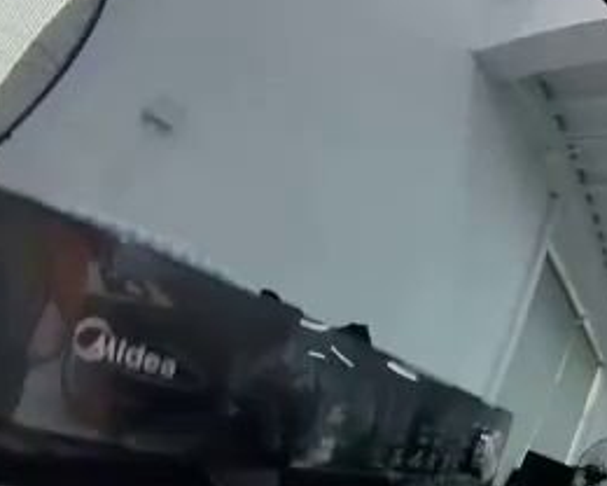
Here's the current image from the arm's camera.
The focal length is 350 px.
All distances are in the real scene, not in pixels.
The distance of pixel [349, 410] from pixel [255, 391] is about 6.9cm.
From the lens, pixel [456, 244] is about 150.7cm away.
Pixel [269, 370] lies at roughly 19.3cm from the camera.
Along the camera's viewing axis, pixel [218, 375] is 18.0cm out.
